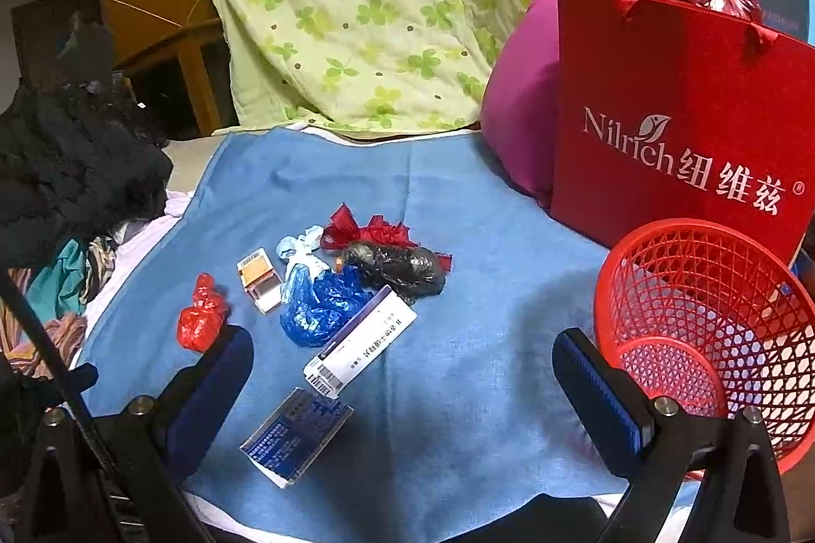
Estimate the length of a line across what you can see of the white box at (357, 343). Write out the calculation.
True span ~ 4.3 cm
Endpoints: (343, 329), (374, 360)
Span in the image = sqrt((374 - 343)**2 + (360 - 329)**2) = 44 px
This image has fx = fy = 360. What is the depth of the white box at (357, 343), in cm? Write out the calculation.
Distance from the camera = focal length * true span / span in the image = 360 * 4.3 / 44 = 35.2 cm
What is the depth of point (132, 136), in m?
0.770
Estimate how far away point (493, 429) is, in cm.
26.8
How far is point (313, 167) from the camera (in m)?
0.778
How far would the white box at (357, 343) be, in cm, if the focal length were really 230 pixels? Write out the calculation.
Distance from the camera = focal length * true span / span in the image = 230 * 4.3 / 44 = 22.5 cm
